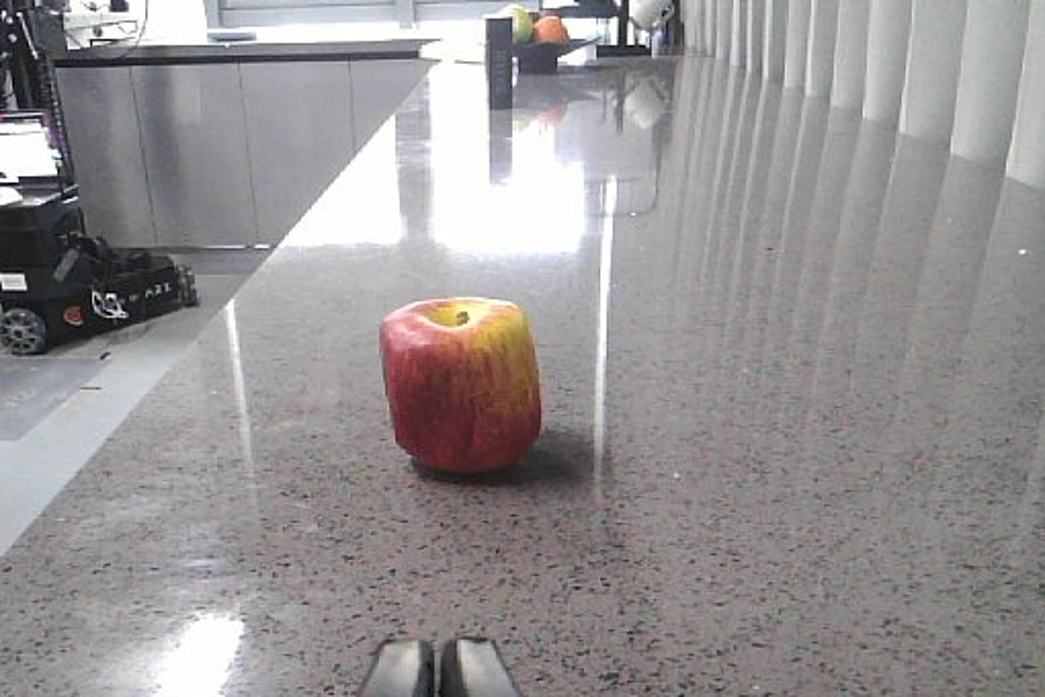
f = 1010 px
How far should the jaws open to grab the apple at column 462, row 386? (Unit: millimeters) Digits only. 61
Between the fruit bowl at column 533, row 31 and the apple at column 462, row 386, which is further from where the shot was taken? fruit bowl
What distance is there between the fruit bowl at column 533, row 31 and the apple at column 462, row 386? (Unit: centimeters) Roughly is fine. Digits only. 207
